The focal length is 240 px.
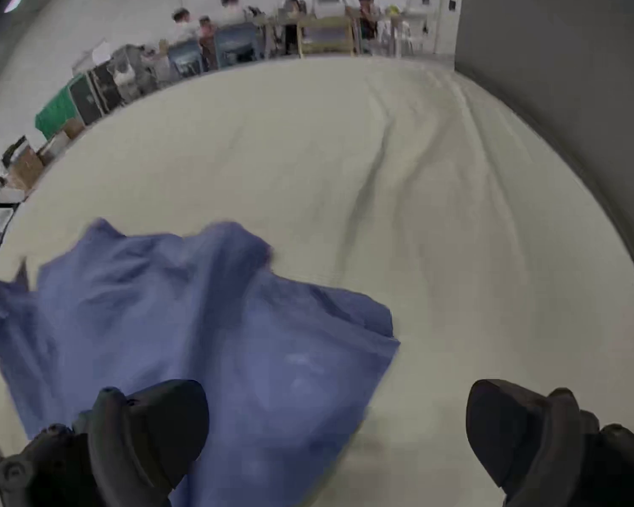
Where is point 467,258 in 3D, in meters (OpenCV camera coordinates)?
(0.132, 0.002, 0.184)

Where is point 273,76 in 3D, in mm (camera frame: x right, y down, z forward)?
(-129, -493, 557)

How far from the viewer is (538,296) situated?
0.154 metres

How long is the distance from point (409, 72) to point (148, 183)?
73.2cm

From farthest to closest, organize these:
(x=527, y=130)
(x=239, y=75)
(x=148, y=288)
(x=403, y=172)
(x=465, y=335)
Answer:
(x=239, y=75) → (x=527, y=130) → (x=403, y=172) → (x=148, y=288) → (x=465, y=335)

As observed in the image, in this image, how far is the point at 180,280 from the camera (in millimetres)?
184

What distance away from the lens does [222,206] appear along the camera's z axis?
0.241 meters

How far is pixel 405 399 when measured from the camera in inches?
4.96

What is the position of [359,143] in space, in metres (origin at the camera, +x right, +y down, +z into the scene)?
(0.054, -0.145, 0.295)

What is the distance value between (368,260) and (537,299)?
165mm

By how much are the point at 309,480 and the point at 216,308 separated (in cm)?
13.2

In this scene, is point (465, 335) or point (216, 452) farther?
point (465, 335)

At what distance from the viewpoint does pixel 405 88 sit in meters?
0.451

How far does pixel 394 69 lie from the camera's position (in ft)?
1.907

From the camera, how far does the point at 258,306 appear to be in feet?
0.554

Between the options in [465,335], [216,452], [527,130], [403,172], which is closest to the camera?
[216,452]

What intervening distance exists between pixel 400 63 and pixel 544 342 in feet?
3.089

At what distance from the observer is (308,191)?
0.797 feet

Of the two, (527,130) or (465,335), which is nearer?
(465,335)

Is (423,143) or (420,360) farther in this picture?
(423,143)

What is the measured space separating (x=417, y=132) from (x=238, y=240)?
29.9 centimetres

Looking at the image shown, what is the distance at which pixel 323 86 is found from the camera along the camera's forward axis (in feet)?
1.516

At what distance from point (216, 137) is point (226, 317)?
0.310 metres
